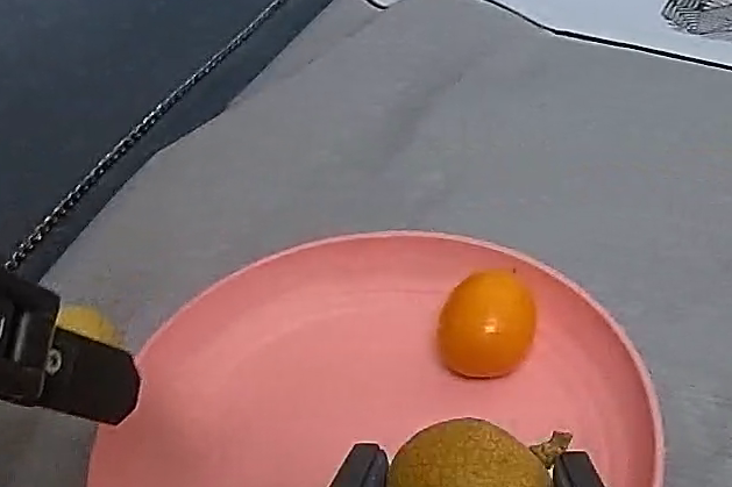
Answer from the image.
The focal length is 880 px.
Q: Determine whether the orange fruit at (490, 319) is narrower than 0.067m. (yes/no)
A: yes
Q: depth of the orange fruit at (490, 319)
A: 0.312m
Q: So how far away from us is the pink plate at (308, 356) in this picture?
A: 0.334m
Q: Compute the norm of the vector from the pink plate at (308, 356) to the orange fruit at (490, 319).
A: 0.075m
